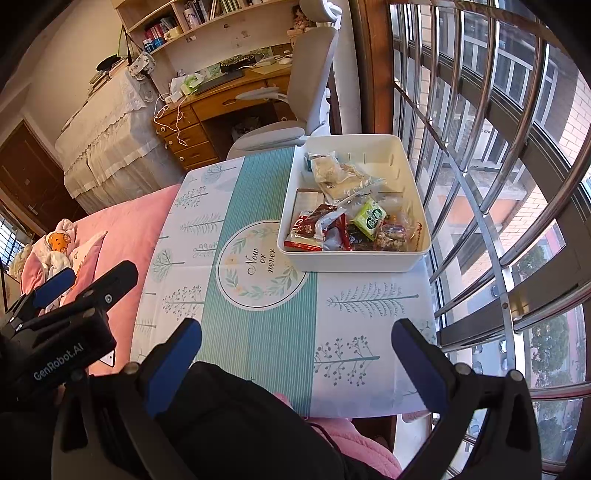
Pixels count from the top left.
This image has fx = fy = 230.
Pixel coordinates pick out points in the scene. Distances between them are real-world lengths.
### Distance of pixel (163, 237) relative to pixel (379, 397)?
63.5 cm

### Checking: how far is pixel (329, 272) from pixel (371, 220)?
12.4 cm

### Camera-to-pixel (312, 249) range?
35.3 cm

